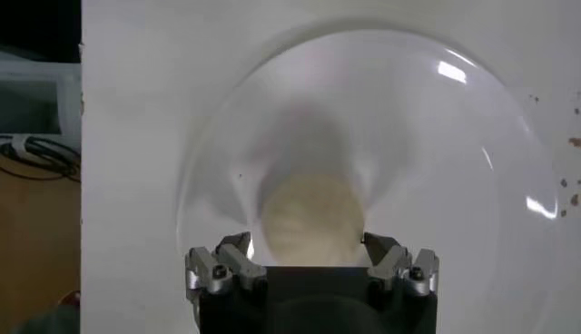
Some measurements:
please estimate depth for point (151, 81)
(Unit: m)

0.237 metres.

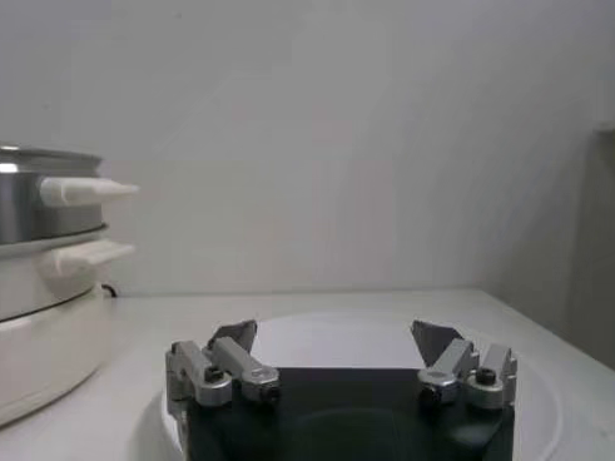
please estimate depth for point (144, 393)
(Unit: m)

0.385 metres.

